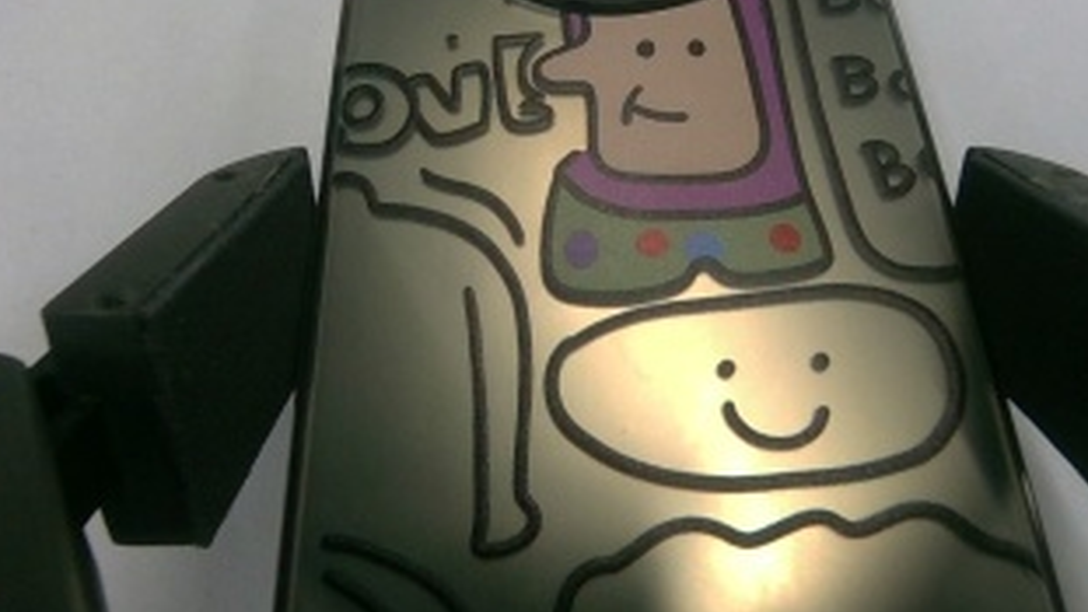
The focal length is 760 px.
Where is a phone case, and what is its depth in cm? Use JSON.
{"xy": [655, 421], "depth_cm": 7.2}
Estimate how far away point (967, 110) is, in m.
0.114
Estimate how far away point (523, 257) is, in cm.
8.0
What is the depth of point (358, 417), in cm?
7.4
